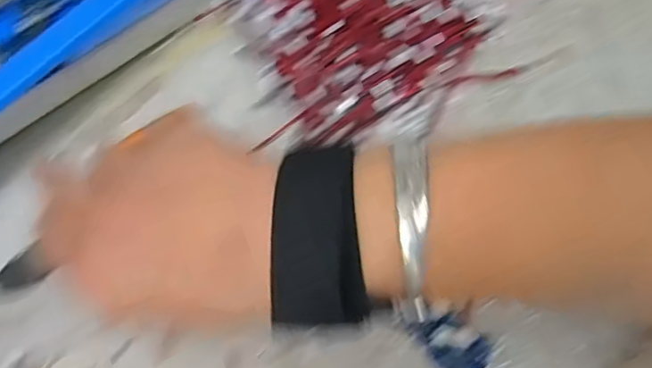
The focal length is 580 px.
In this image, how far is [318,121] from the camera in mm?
327

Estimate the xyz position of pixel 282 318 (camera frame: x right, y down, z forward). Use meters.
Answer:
(-0.013, 0.039, 0.172)

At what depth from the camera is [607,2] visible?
14.23 inches

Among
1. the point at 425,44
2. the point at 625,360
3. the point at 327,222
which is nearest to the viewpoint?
the point at 327,222

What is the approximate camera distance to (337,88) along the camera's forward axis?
1.083 ft

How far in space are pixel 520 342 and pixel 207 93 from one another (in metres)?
0.220

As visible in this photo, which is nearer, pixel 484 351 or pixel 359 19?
pixel 484 351

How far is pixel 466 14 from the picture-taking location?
0.346 m

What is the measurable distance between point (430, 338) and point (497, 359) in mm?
35

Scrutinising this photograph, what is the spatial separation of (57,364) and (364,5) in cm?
25.4

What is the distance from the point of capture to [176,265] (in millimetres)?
193

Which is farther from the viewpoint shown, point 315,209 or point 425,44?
point 425,44

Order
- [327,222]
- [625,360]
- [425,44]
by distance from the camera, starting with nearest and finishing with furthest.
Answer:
[327,222]
[625,360]
[425,44]

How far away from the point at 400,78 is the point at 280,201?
0.578 feet

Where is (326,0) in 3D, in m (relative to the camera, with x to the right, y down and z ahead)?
(0.000, -0.109, 0.334)

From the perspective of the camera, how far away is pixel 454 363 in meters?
0.286

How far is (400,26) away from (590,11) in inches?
5.01

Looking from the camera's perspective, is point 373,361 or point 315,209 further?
point 373,361

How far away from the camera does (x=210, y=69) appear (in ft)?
1.141

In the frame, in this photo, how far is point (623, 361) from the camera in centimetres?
28.0

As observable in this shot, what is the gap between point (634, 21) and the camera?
0.347 m

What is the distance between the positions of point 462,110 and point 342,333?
19.3 cm

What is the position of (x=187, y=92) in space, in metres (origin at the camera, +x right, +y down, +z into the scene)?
(-0.083, -0.055, 0.344)
